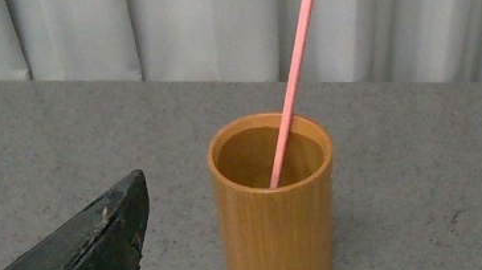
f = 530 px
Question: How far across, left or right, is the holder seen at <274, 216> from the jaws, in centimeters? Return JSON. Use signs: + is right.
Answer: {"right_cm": -3.1}

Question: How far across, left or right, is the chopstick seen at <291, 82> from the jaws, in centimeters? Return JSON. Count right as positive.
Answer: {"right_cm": -2.2}

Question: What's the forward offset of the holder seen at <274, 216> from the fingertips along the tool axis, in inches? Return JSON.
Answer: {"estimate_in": 6.2}

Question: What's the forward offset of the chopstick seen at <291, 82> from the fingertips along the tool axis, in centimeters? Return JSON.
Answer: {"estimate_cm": 23.8}

